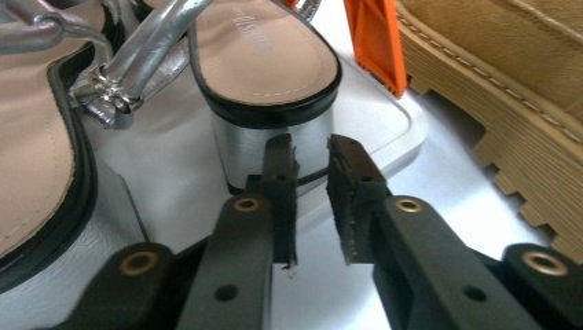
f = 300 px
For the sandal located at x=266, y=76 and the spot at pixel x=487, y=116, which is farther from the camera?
spot at pixel x=487, y=116
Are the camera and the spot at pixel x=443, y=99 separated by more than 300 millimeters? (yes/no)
No
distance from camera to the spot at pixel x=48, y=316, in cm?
9.3
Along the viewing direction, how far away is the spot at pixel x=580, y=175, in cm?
11.5
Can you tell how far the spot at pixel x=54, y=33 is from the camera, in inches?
3.1
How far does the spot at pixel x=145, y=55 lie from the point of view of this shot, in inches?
3.3
